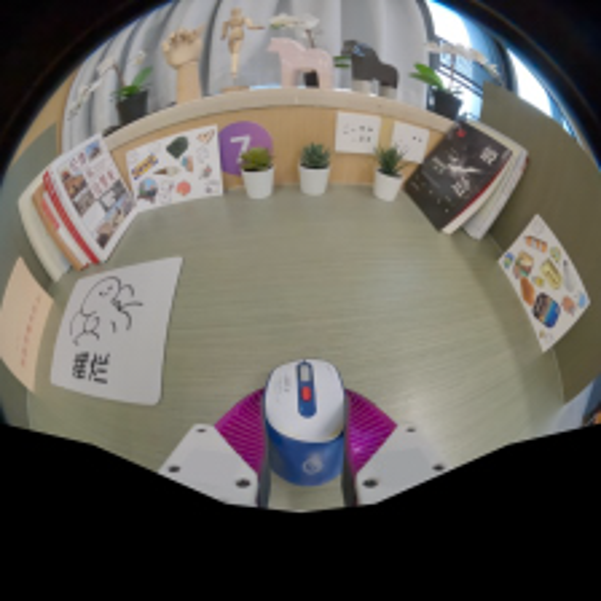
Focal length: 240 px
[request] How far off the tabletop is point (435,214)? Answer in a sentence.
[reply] Relative to the tabletop, the height of point (435,214) is 1.6 centimetres.
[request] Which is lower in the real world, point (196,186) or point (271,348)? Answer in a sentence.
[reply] Of point (196,186) and point (271,348), point (271,348) is lower.
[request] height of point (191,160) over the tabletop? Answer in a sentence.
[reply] Point (191,160) is 8.3 centimetres above the tabletop.
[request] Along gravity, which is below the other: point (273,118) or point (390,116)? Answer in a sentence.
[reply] Of point (273,118) and point (390,116), point (273,118) is lower.
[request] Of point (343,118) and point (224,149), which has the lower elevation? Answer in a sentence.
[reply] The one that's lower is point (224,149).
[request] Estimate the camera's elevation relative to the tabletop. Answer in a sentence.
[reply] The camera is 21.5 centimetres above the tabletop.
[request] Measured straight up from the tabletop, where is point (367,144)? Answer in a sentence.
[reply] Measured up from the tabletop, point (367,144) is at 9.9 centimetres.
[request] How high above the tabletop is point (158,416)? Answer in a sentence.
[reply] Measured up from the tabletop, point (158,416) is at 0.0 centimetres.
